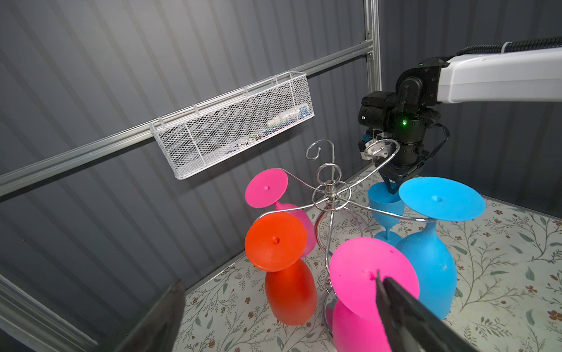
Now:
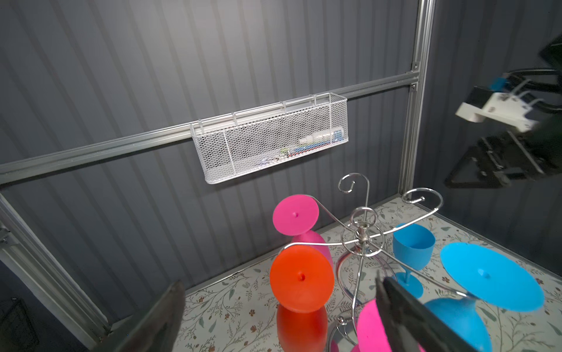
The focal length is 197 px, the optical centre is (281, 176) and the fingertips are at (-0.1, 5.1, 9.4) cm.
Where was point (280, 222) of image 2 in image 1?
[252, 198]
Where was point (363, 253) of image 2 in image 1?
[333, 208]
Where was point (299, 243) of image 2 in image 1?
[271, 212]
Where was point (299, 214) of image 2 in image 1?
[270, 187]
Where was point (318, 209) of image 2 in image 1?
[287, 178]
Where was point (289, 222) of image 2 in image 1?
[262, 196]
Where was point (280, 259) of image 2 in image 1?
[254, 229]
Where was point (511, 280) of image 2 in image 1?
[459, 199]
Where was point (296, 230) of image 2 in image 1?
[268, 201]
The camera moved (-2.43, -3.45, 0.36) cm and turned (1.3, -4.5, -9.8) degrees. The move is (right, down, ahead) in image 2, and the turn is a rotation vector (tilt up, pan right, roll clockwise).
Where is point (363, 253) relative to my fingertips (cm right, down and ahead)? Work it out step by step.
In image 1: (333, 208)
Lens distortion: small, but non-square pixels can throw off triangulation
Depth by eye ≈ 26.9 cm
Right of the camera ≈ 11.2 cm
Down from the camera ≈ 9.8 cm
From the fingertips = (right, down, depth) - fingertips = (11.2, 9.8, 26.9) - (-0.1, 5.1, 9.4) = (11.3, 4.7, 17.5) cm
If I closed now, would that point be between the fingertips? no
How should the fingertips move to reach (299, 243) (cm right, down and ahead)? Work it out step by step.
In image 1: (271, 212)
Lens distortion: small, but non-square pixels can throw off triangulation
Depth by eye ≈ 27.0 cm
Right of the camera ≈ 2.5 cm
Down from the camera ≈ 8.6 cm
From the fingertips = (right, down, depth) - fingertips = (2.5, 8.6, 27.0) - (-0.1, 5.1, 9.4) = (2.6, 3.5, 17.6) cm
If I closed now, would that point be between the fingertips? no
